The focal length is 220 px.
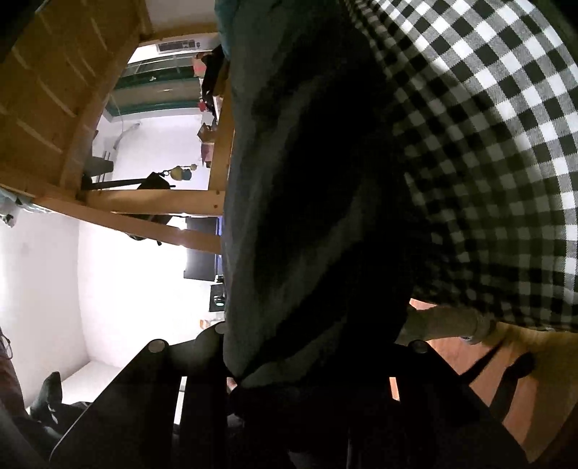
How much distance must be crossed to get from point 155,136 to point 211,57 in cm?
138.2

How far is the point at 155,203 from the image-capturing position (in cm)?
76.7

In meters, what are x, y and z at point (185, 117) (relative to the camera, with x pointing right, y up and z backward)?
(-1.110, 1.317, -2.044)

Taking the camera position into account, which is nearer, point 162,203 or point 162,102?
point 162,203

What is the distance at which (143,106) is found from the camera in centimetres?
186.7

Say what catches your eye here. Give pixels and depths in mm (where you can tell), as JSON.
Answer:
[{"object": "checked sheet", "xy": [488, 162]}, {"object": "garment", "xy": [289, 216]}, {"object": "dark monitor", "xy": [202, 259], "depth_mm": 1819}]

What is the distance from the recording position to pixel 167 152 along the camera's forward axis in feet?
6.60

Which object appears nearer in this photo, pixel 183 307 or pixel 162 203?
pixel 162 203

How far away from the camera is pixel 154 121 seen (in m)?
1.99

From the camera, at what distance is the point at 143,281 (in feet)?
6.01

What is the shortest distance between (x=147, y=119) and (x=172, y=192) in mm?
2042

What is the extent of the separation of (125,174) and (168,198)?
178.1 cm

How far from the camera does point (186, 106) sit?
77.61 inches

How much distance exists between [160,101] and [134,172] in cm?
83.8

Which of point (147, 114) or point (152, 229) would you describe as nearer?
point (152, 229)

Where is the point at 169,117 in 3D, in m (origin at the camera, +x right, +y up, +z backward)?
(-1.309, 1.341, -2.015)

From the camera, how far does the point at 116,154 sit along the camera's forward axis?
1905 millimetres

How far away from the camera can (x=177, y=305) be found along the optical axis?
1.88 metres
